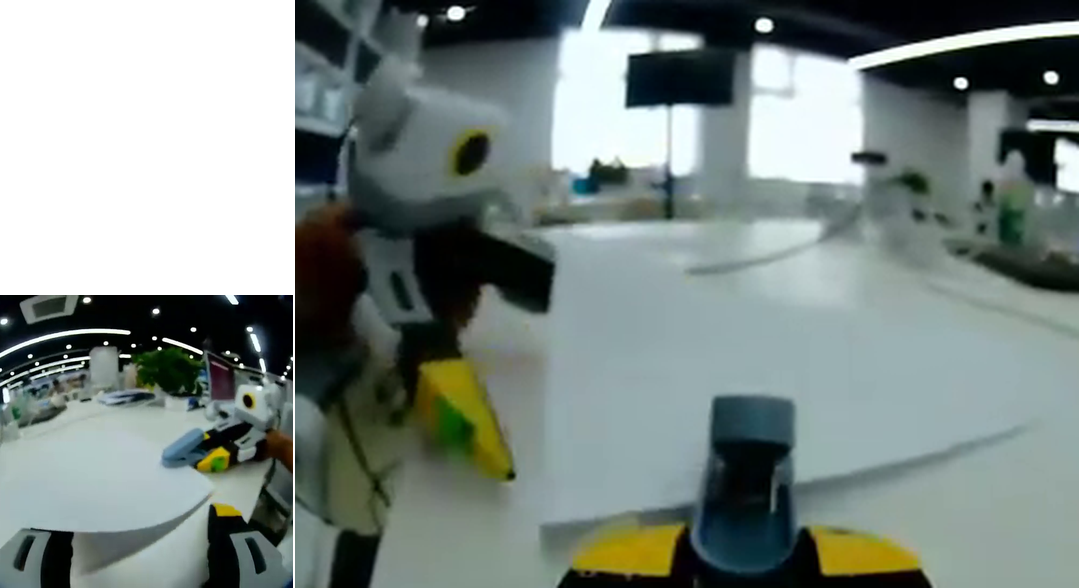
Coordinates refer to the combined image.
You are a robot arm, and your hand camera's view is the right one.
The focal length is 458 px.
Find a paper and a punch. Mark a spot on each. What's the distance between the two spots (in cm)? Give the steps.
Paper: at (884, 390), depth ≈ 23.7 cm
Punch: at (748, 477), depth ≈ 12.5 cm
Offset in the image plane ≈ 7.6 cm
Depth offset = 23.7 - 12.5 = 11.2 cm
Distance = sqrt(offset in the image plane^2 + depth offset^2) = sqrt(7.6^2 + 11.2^2) = 13.5 cm
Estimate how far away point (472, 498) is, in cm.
13.7
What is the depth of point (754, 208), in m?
4.711
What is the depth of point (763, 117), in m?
4.628
